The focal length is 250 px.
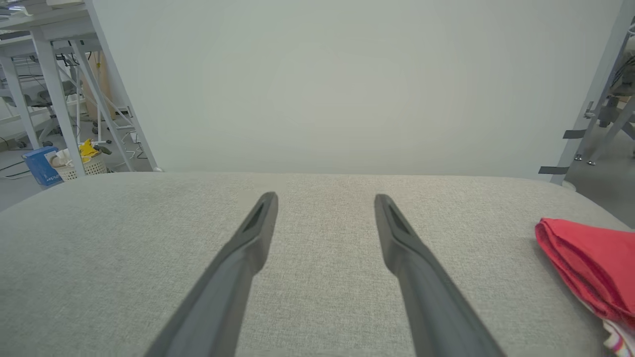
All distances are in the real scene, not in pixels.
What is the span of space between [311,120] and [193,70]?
33.6 cm

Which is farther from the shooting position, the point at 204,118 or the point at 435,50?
the point at 204,118

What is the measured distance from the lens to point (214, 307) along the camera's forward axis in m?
0.059

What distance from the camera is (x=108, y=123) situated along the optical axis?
51.46 inches

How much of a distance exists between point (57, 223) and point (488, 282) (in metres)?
0.585

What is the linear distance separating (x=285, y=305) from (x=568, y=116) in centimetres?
68.9

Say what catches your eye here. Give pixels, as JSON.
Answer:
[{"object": "garment", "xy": [590, 262]}]

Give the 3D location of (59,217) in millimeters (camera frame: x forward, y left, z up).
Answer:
(379, 419, -64)

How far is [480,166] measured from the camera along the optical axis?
1.962 ft

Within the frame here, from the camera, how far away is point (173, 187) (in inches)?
17.45

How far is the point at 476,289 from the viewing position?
223mm

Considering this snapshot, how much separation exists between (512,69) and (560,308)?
479 millimetres

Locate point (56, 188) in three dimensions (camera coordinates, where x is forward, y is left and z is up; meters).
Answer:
(0.508, 0.569, -0.023)

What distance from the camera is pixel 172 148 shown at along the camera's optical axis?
78.3 cm

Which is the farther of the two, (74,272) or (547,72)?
(547,72)

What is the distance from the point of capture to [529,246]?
26.7cm

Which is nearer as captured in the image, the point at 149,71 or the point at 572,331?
the point at 572,331

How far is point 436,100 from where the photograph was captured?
1.787 ft
